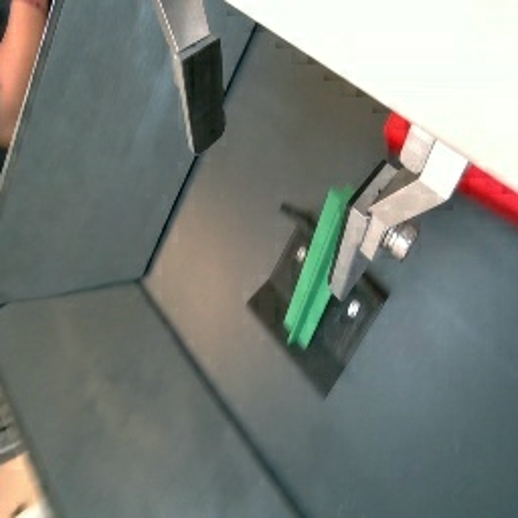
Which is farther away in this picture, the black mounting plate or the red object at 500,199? black mounting plate
